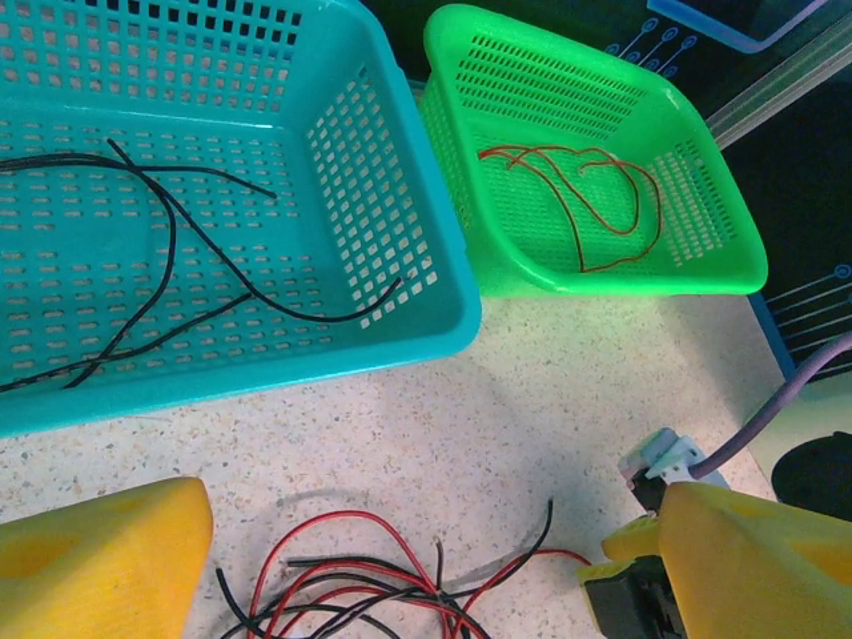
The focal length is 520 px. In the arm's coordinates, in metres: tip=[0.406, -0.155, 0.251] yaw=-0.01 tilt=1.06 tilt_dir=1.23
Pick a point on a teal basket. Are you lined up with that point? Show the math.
Teal basket: pixel (285, 96)
Spot straight below the gripper: (208, 564)
Offset right in the picture ≈ -0.016 m (measured parallel to the ground, though from here the point appears right of the landing spot)
Offset up in the picture ≈ 0.315 m
Picture right, in the arm's axes = (cos(yaw), sin(yaw)) = (cos(-0.01), sin(-0.01)) = (1.000, -0.010)
Picture up, in the arm's axes = (-sin(yaw), cos(yaw)) = (0.010, 1.000)
Move = offset right × picture right + offset up × picture up = -0.016 × (1.000, -0.010) + 0.315 × (0.010, 1.000) = (-0.013, 0.315) m
Goal = tip + move = (0.406, -0.155) + (-0.013, 0.315) = (0.393, 0.160) m
Length of the move = √((-0.013)² + 0.315²) = 0.315 m
Lined up (within 0.02 m)? 0.315 ≥ 0.02, so no
